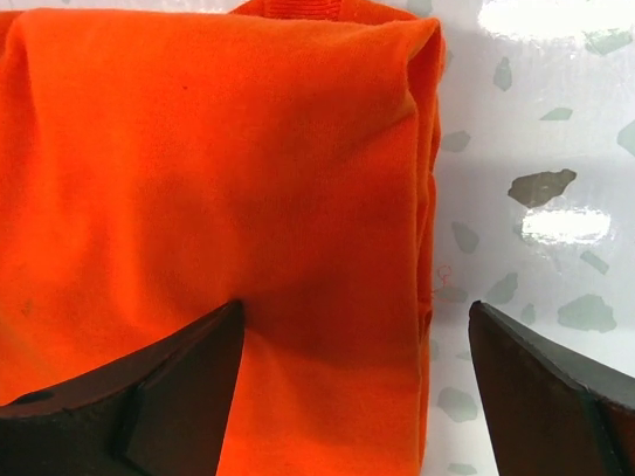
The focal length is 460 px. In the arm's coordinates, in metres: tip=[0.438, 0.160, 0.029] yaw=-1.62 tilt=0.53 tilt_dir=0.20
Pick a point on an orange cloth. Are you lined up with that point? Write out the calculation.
Orange cloth: pixel (179, 164)
Spot straight below the gripper: (354, 313)
Error right in the image ≈ -0.048 m
Error up in the image ≈ 0.049 m
Image right, in the arm's axes = (cos(yaw), sin(yaw)) = (cos(-1.62), sin(-1.62)) = (-0.049, -0.999)
Image up, in the arm's axes = (-sin(yaw), cos(yaw)) = (0.999, -0.049)
Move = error right × image right + error up × image up = -0.048 × (-0.049, -0.999) + 0.049 × (0.999, -0.049) = (0.051, 0.046) m
Target = tip + move = (0.438, 0.160) + (0.051, 0.046) = (0.489, 0.206) m
Length of the move = √(0.051² + 0.046²) = 0.069 m
Lined up (within 0.02 m)? 0.069 ≥ 0.02, so no
